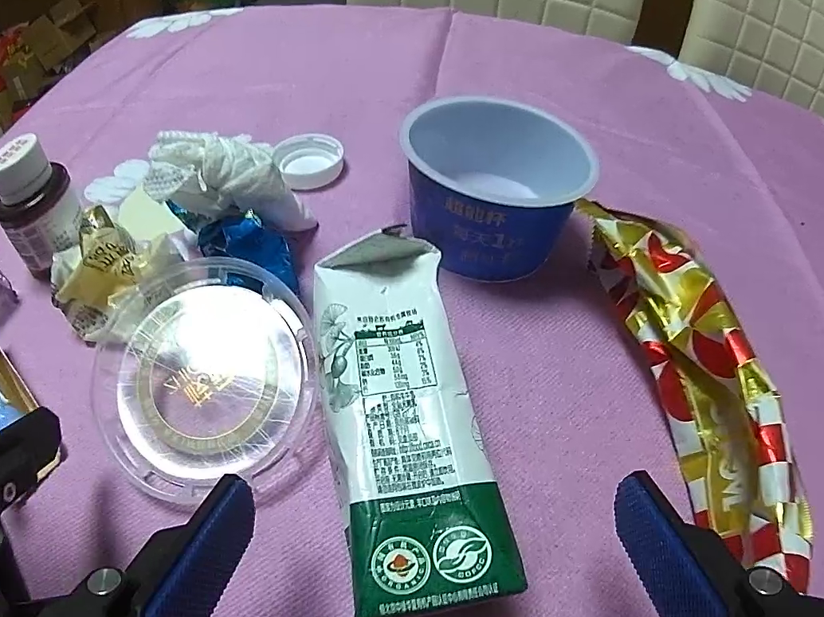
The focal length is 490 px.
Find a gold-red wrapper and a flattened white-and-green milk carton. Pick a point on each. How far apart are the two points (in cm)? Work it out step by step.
Gold-red wrapper: at (714, 369), depth ≈ 15.4 cm
Flattened white-and-green milk carton: at (411, 432), depth ≈ 11.8 cm
Difference in the image plane ≈ 10.6 cm
Depth difference = 15.4 - 11.8 = 3.6 cm
Straight-line distance = √(difference in the image plane² + depth difference²) = √(10.6² + 3.6²) = 11.2 cm
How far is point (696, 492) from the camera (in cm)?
16.4
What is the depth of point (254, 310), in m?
0.185
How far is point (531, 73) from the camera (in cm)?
35.5
